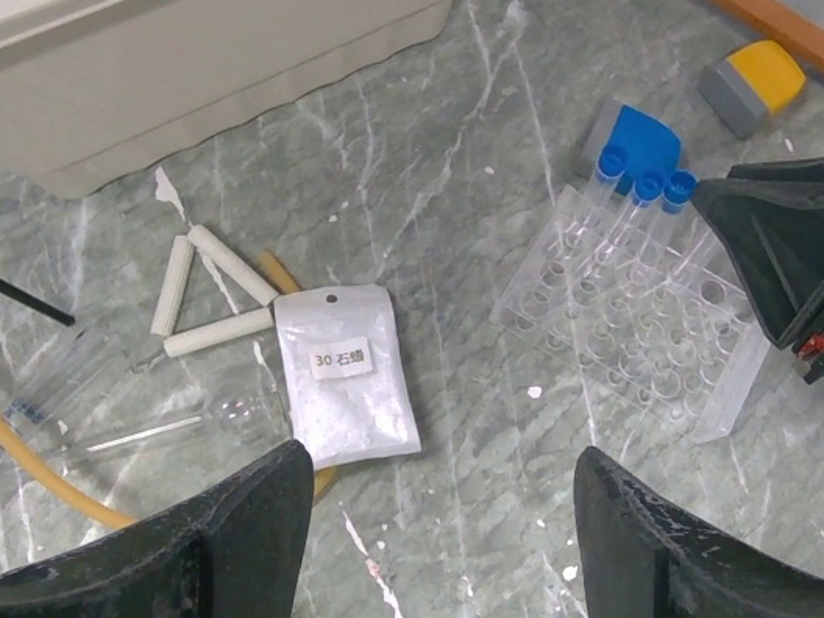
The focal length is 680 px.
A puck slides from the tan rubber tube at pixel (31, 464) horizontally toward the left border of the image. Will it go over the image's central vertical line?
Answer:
No
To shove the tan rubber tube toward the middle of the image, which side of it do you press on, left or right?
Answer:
Left
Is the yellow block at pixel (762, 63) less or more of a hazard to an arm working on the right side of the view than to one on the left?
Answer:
More
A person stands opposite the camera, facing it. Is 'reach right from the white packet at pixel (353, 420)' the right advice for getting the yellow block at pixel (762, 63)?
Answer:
No
